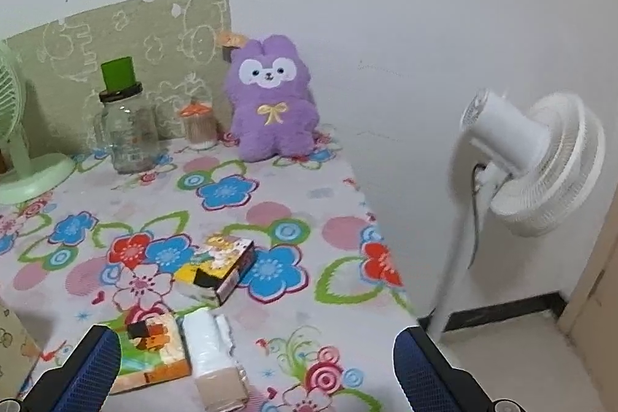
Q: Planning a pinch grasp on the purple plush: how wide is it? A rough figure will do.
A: 5 inches
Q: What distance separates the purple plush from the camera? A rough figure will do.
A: 22 inches
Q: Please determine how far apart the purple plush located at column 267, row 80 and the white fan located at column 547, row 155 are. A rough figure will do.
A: 19 inches
